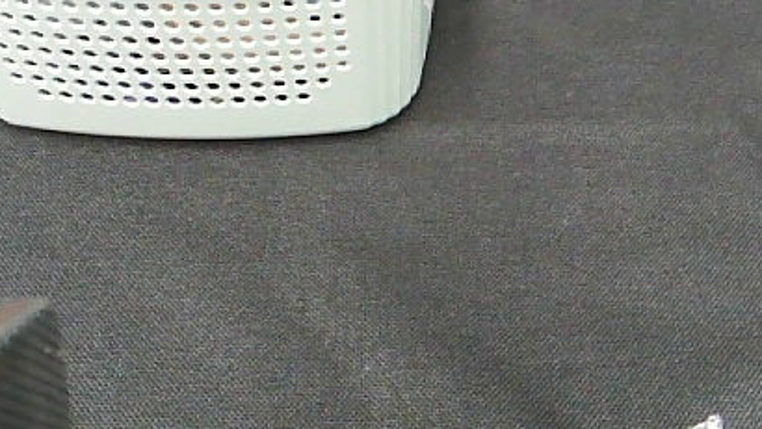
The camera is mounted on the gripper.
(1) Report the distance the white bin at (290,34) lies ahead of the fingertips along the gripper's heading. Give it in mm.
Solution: 289 mm
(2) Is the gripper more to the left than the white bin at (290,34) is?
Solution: no
